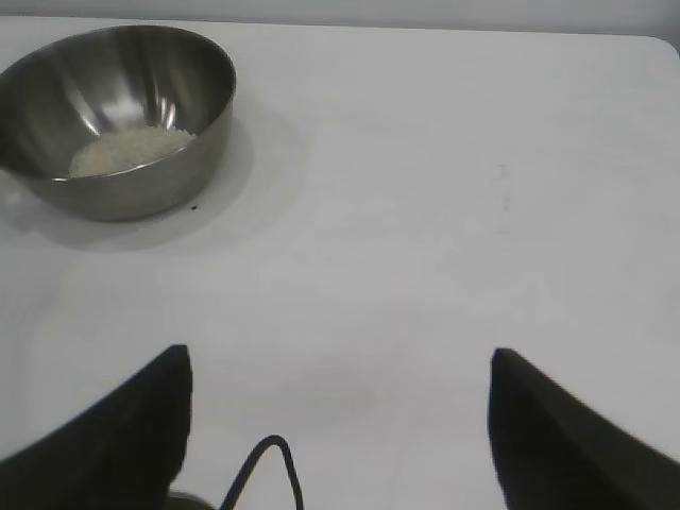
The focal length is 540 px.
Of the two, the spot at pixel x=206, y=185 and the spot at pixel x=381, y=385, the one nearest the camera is the spot at pixel x=381, y=385.
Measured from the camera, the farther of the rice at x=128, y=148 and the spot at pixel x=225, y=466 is the rice at x=128, y=148.
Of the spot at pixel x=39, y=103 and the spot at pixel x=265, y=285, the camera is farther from the spot at pixel x=39, y=103.
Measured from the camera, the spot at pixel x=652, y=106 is 54.0 cm away.
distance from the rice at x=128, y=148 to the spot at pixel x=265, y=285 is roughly 20.5 cm
